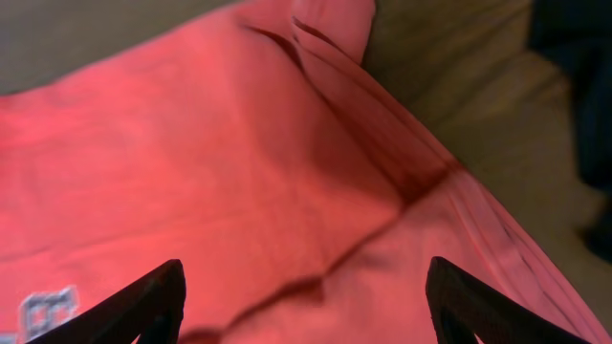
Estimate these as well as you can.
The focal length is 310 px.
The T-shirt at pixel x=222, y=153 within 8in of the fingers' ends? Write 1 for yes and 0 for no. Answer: 1
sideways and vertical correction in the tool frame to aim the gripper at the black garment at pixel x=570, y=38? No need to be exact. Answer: To center the black garment at pixel x=570, y=38 on the tool axis, the gripper moves 15cm right and 7cm up.
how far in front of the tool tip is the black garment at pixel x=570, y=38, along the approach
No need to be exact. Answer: The forward offset of the black garment at pixel x=570, y=38 from the gripper's fingertips along the tool axis is 11cm.
